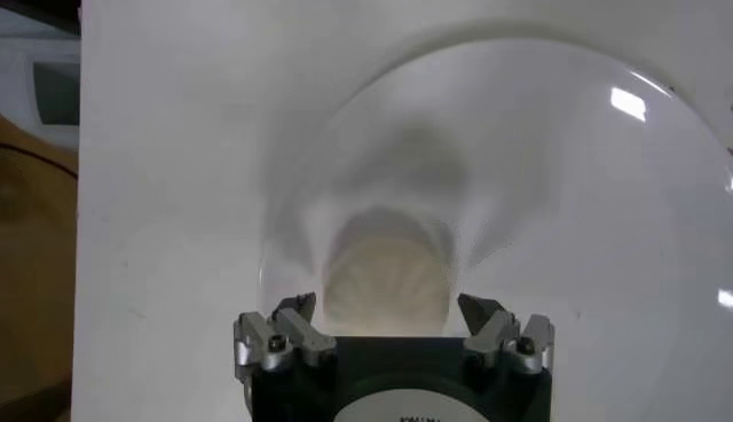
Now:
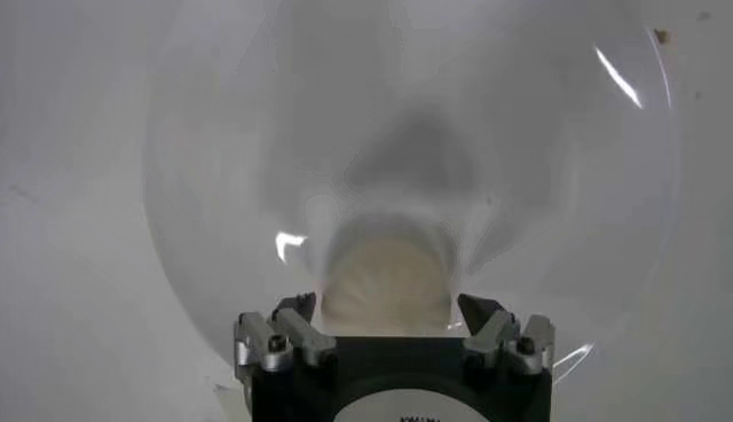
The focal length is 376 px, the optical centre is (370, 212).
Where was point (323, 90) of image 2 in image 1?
[419, 216]
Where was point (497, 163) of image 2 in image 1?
[584, 277]
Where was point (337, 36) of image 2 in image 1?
[432, 168]
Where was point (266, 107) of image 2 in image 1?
[367, 234]
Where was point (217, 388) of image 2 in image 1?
out of view
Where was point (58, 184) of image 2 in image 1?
[172, 305]
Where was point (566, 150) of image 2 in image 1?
[650, 263]
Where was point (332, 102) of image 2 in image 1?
[428, 227]
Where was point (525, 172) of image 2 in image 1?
[611, 284]
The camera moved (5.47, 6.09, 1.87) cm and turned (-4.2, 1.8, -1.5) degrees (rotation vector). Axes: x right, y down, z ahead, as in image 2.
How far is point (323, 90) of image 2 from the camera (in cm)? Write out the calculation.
In image 1: (419, 216)
Lens distortion: small
With the camera's turn undone = (419, 216) rotated by (4.2, -1.8, 1.5) degrees = (407, 190)
Disparity in y = 190 − 90 = 100 px
Pixels from centre = 190 − 212 = -22 px
Depth = (focal length × move down − pixels from centre × move ahead) / disparity = (376 × 6.09 − (-22) × 1.87) / 100 = (2289.84 − (-41.14)) / 100 = 2330.98 / 100 = 23.3 cm
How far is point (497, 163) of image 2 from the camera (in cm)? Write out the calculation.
In image 1: (584, 277)
Lens distortion: small
With the camera's turn undone = (584, 277) rotated by (4.2, -1.8, 1.5) degrees = (565, 253)
Disparity in y = 253 − 163 = 90 px
Pixels from centre = 253 − 212 = 41 px
Depth = (focal length × move down − pixels from centre × move ahead) / disparity = (376 × 6.09 − 41 × 1.87) / 90 = (2289.84 − 76.67) / 90 = 2213.17 / 90 = 24.6 cm
